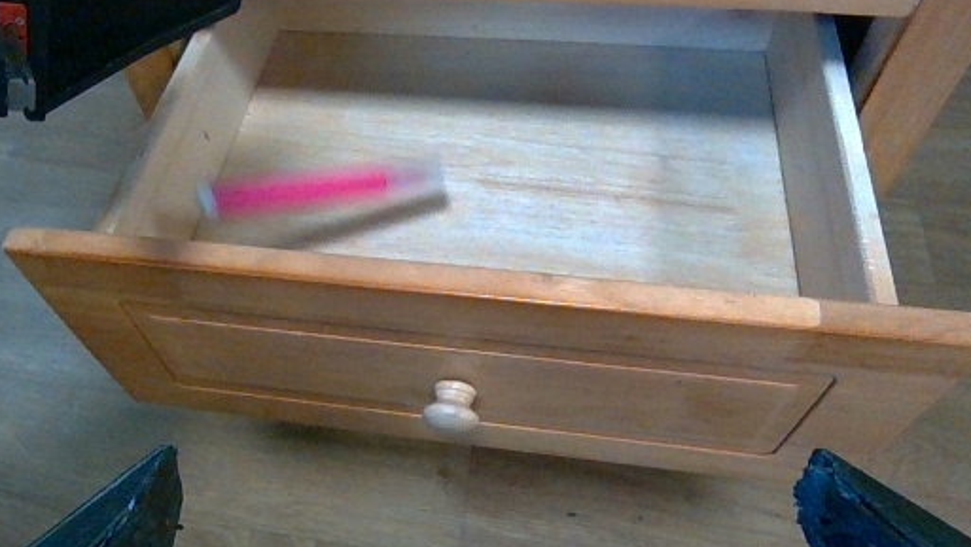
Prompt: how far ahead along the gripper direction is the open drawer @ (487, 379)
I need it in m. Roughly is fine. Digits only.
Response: 0.18

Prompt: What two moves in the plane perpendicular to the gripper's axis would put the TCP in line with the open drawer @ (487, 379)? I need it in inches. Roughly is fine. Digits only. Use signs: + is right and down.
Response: (1, 5)

